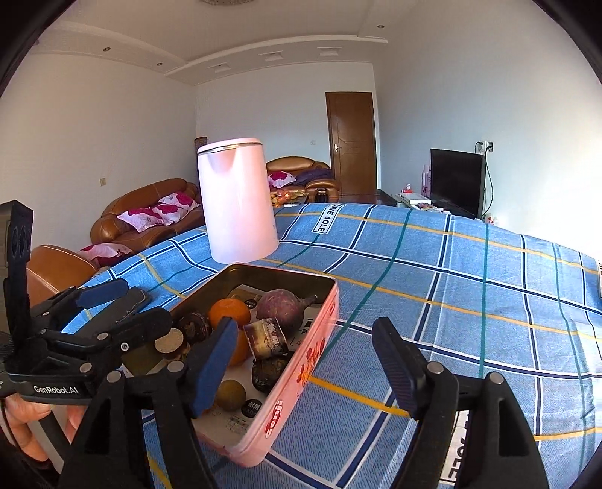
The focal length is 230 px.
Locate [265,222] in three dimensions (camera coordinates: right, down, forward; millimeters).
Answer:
(-69, -64, 405)

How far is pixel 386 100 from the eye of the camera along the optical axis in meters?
2.962

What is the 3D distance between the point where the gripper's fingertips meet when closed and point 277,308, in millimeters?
84

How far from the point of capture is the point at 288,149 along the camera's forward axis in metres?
3.907

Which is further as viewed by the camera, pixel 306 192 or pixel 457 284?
pixel 306 192

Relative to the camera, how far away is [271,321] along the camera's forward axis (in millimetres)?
181

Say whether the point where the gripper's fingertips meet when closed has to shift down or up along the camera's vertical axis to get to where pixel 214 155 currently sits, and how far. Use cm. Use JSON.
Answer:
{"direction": "up", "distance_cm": 20.1}

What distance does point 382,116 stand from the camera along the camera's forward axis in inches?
131.53

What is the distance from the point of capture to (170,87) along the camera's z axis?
2693 mm

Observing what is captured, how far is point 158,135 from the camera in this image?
9.012 feet

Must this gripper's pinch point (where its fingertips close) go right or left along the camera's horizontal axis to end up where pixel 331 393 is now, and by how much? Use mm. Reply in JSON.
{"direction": "right", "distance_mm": 22}

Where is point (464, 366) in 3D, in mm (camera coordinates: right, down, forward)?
(152, 102, 162)

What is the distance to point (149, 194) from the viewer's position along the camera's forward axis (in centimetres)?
235.2

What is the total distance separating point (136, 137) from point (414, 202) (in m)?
3.606

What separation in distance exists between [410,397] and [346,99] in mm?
4621

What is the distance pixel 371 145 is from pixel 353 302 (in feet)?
14.507

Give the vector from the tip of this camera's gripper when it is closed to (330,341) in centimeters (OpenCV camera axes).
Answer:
(2.6, 4.8, 9.5)

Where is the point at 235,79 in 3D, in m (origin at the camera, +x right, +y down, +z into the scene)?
(-1.293, -3.396, 3.267)

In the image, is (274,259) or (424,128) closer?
(274,259)

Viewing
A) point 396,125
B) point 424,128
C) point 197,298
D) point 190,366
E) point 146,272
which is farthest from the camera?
point 396,125

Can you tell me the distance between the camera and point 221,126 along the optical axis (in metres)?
3.690

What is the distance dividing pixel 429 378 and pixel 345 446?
10.7cm

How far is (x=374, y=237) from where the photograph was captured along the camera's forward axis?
391 mm

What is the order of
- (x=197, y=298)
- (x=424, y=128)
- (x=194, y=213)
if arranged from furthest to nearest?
1. (x=194, y=213)
2. (x=424, y=128)
3. (x=197, y=298)

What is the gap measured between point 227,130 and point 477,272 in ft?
14.989

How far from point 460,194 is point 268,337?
5.870ft
